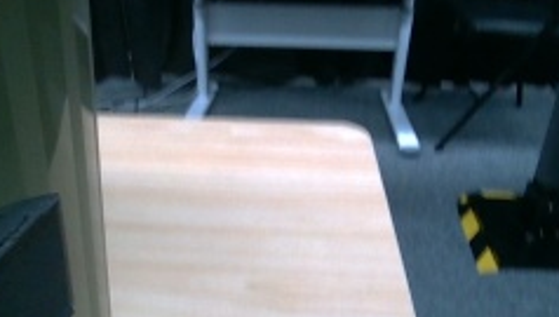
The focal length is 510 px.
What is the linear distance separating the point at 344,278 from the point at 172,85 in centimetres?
194.7

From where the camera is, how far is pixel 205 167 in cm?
34.8

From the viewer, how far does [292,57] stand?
2190 mm

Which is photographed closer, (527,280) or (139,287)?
(139,287)

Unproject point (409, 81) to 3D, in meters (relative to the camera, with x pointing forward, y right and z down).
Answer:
(2.188, 0.555, -0.329)

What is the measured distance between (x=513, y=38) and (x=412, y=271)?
0.83 m

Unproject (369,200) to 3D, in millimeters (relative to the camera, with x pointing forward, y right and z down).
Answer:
(320, 57, 27)

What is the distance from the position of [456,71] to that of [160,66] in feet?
4.09

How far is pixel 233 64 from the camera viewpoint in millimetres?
2178

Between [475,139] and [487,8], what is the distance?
0.45m

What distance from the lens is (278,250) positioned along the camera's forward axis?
27.5 centimetres

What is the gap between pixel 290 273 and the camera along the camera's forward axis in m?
0.26

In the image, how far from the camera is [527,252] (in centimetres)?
126.2

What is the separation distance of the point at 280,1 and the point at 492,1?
0.77 metres

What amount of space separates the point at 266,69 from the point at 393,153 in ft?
2.45

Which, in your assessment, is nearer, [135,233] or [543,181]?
[135,233]

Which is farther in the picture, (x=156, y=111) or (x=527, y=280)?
(x=156, y=111)

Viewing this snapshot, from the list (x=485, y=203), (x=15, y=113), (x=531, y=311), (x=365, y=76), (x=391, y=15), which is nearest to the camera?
(x=15, y=113)

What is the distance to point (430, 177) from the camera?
5.243 feet

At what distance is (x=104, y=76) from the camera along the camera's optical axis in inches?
86.78

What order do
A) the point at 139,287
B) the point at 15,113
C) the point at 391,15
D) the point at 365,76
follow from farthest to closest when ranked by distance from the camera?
the point at 365,76 → the point at 391,15 → the point at 139,287 → the point at 15,113

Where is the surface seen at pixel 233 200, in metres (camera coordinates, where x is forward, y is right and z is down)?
(0.316, -0.028, 0.026)

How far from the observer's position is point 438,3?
79.77 inches
